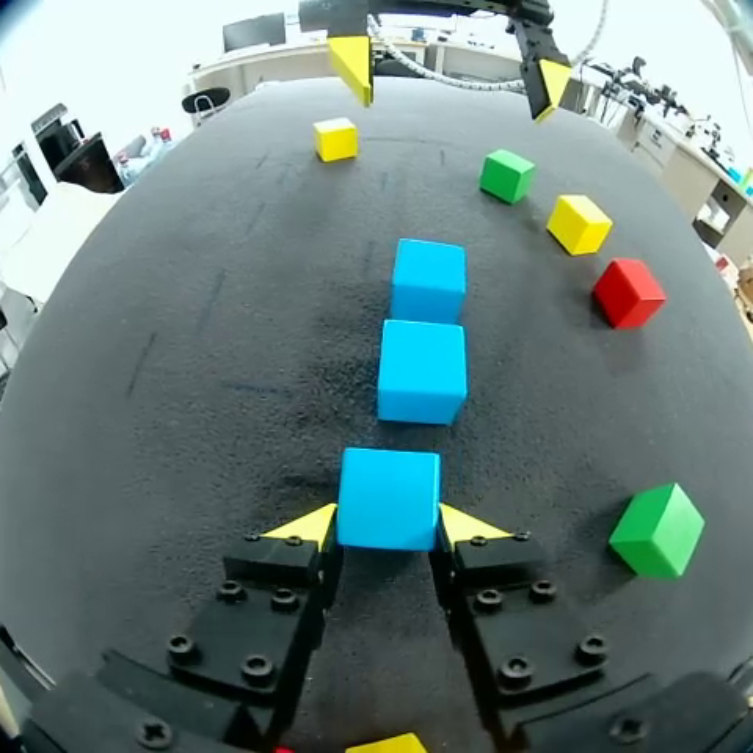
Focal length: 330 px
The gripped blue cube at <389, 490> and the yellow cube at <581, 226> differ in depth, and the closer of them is the gripped blue cube.
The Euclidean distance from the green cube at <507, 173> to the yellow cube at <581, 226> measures 2.6 inches.
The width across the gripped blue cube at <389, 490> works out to 1.2 inches.
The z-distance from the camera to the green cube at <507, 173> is 7.5 inches.
